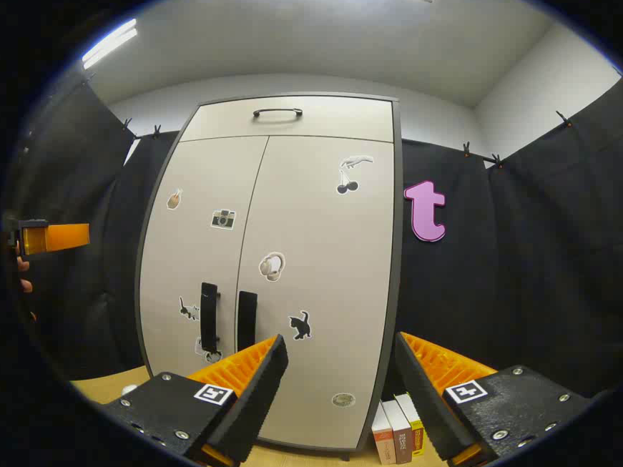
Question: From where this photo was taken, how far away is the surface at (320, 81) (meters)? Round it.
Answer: 1.63

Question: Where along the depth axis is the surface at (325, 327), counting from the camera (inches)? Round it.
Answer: 14

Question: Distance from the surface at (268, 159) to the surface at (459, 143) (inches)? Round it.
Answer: 71

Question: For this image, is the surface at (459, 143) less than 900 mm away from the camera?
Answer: no

